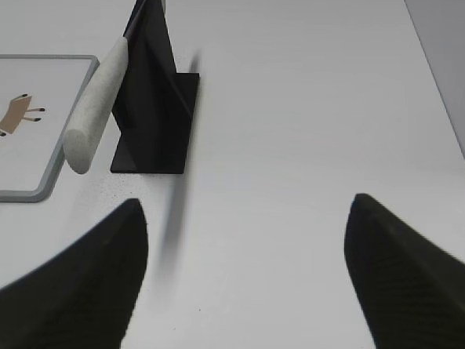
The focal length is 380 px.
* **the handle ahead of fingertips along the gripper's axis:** 0.14 m
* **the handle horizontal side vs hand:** left
